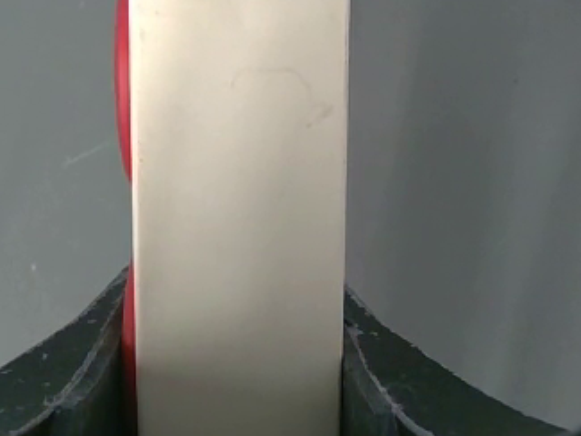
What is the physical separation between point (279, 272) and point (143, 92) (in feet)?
0.096

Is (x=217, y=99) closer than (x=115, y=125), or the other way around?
(x=217, y=99)

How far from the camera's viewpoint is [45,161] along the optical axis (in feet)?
0.890

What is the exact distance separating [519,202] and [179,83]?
0.155 m

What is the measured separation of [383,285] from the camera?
228mm

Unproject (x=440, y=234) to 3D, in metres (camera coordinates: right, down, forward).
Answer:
(0.047, 0.005, 0.224)

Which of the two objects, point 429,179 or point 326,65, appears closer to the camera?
point 326,65

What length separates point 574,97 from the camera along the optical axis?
0.215 metres

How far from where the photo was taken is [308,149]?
0.296 ft

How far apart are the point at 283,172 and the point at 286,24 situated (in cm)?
1.9

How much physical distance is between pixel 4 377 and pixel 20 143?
20.8cm

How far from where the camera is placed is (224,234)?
91 mm

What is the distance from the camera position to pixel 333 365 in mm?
96

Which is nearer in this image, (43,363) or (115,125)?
(43,363)

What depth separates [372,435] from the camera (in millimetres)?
82

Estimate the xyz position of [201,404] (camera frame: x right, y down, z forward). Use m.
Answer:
(-0.012, 0.025, 0.096)

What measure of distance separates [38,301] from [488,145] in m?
0.174

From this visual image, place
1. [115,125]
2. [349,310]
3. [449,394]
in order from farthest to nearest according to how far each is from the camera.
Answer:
1. [115,125]
2. [349,310]
3. [449,394]

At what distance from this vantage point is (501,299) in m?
0.217

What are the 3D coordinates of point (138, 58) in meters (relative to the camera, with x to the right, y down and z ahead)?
(-0.019, -0.020, 0.087)

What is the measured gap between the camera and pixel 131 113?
0.292 ft

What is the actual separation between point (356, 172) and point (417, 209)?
0.077 ft

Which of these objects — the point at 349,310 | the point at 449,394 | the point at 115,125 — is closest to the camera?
the point at 449,394
